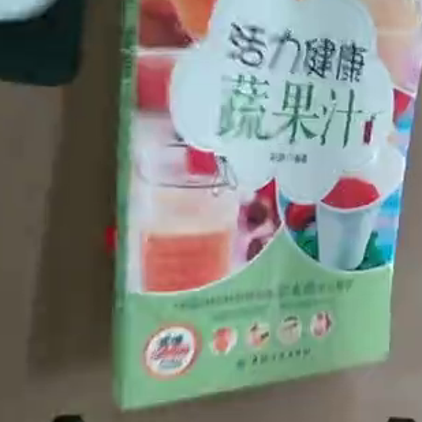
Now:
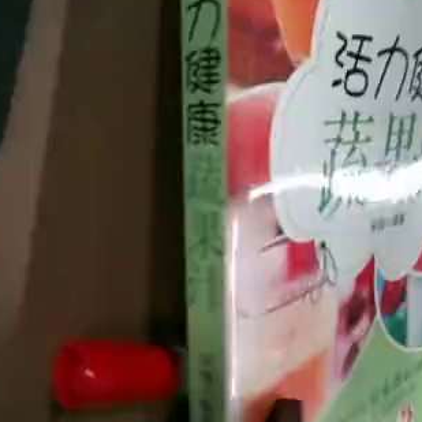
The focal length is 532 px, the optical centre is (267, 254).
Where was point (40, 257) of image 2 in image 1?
[105, 127]
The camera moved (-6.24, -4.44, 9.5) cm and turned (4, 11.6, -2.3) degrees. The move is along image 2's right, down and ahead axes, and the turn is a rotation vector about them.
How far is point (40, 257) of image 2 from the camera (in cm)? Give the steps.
In image 1: (105, 127)
Lens distortion: small
Without the rotation = (105, 127) rotated by (-4, -11.6, 2.3) degrees = (-14, 147)
Shift in y = 147 - 257 = -110 px
Pixels from centre = 147 - 254 = -107 px
Depth = (focal length * move down - pixels from centre * move ahead) / shift = (532 * (-4.44) - (-107) * 9.5) / (-110) = (-2362.08 - (-1016.5)) / (-110) = -1345.58 / (-110) = 12.2 cm
